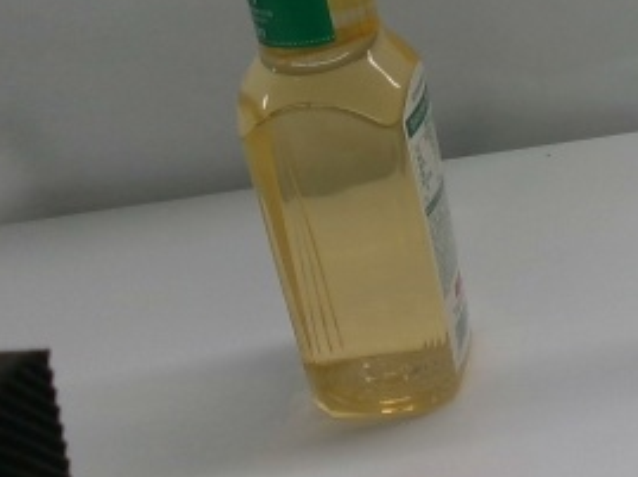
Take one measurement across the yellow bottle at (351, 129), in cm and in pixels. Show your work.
Real span ≈ 6.3 cm
Endpoints: (246, 149), (433, 114)
Apparent span = √((433 − 246)² + (149 − 114)²) = 190 px
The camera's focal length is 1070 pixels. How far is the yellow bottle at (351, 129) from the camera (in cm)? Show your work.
Distance from the camera = focal length × real span / apparent span = 1070 × 6.3 / 190 = 35.5 cm
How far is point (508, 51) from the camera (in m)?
0.584
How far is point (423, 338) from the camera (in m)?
0.381
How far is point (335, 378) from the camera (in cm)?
38.9
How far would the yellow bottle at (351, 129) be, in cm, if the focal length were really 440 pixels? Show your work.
Distance from the camera = focal length × real span / apparent span = 440 × 6.3 / 190 = 14.6 cm
